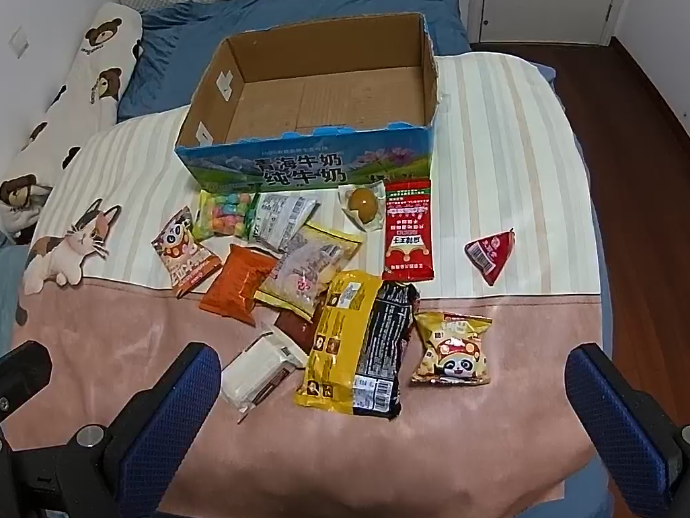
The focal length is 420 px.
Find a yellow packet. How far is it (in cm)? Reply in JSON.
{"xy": [339, 342], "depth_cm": 43.7}
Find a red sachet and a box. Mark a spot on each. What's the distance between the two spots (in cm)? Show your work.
Red sachet: pixel (409, 238), depth: about 49.9 cm
Box: pixel (315, 100), depth: about 63.5 cm
Offset in the image plane: about 26.2 cm
Depth offset = 63.5 - 49.9 = 13.6 cm
Distance = sqrt(offset in the image plane^2 + depth offset^2) = sqrt(26.2^2 + 13.6^2) = 29.5 cm
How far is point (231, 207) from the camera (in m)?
0.536
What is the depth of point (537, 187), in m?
0.520
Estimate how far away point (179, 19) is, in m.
1.437
